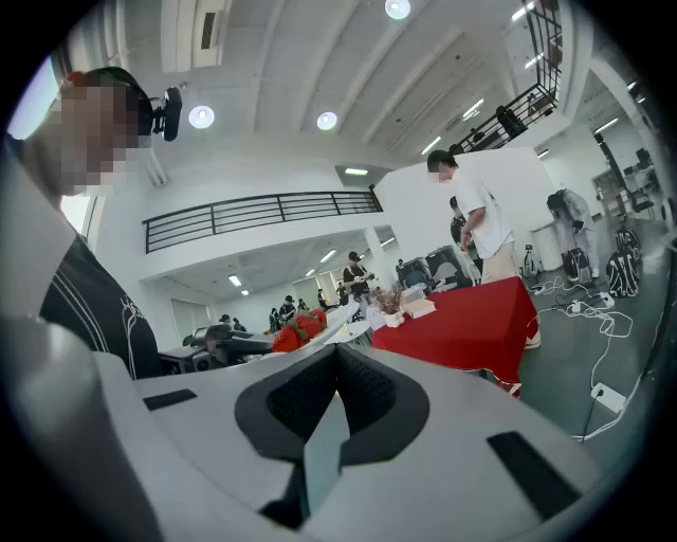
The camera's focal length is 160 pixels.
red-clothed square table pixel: <477, 319>
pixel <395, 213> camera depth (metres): 4.25
